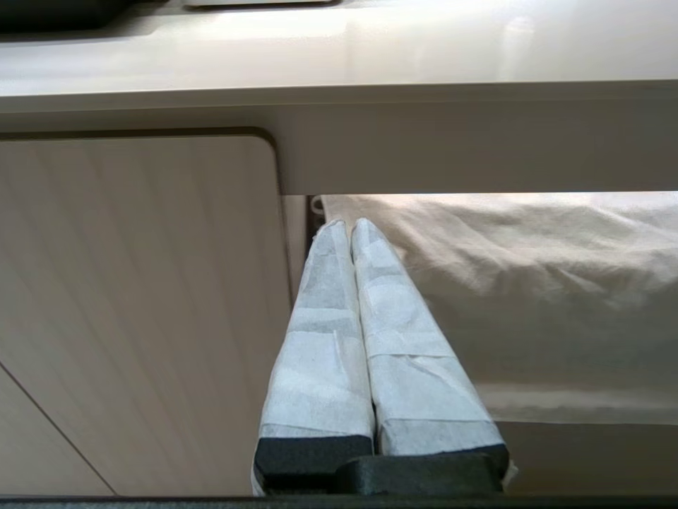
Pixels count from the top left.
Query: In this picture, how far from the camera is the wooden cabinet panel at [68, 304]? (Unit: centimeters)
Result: 51.2
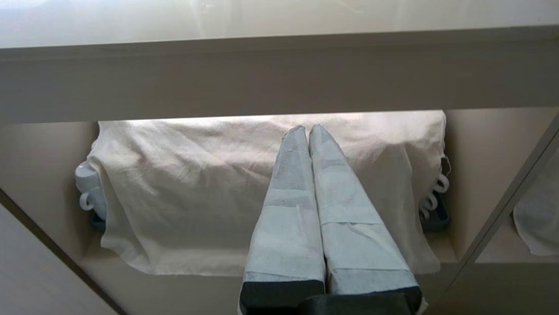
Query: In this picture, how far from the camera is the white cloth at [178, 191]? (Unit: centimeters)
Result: 68.7
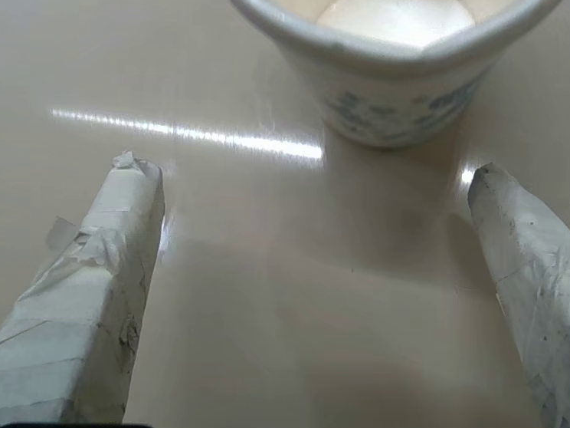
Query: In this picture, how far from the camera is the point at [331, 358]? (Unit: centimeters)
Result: 14.6
